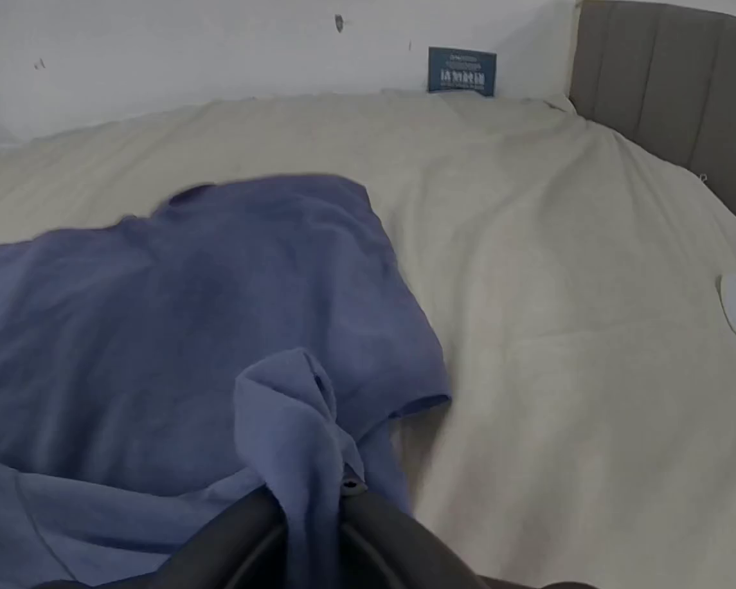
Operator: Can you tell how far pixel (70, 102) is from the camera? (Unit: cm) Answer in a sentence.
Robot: In this image, the depth of pixel (70, 102) is roughly 80.4 cm.
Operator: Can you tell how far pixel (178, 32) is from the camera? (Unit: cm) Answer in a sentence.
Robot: The z-distance from the camera to pixel (178, 32) is 72.5 cm.
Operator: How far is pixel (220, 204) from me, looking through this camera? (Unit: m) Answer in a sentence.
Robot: The camera sees pixel (220, 204) at a depth of 0.268 m.
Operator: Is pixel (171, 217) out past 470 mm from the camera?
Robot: no
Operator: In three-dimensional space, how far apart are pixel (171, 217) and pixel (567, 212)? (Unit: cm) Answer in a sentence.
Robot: The Euclidean distance from pixel (171, 217) to pixel (567, 212) measures 34.8 cm.
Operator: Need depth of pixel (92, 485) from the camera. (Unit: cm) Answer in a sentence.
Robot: Relative to the camera, pixel (92, 485) sits at a depth of 11.4 cm.
